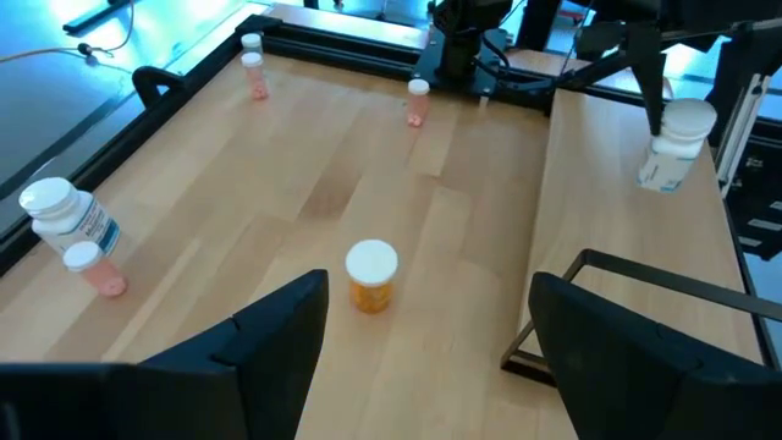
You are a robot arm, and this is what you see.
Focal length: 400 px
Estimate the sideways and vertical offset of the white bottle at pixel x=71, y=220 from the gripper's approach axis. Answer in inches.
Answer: 12.1 inches to the left and 2.5 inches down
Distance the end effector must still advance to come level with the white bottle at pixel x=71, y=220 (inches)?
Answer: roughly 9.4 inches
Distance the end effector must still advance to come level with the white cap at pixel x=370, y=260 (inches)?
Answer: roughly 8.5 inches
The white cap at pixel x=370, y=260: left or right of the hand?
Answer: left
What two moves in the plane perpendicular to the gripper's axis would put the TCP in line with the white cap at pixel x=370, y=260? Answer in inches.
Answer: 1.2 inches to the left and 3.6 inches down
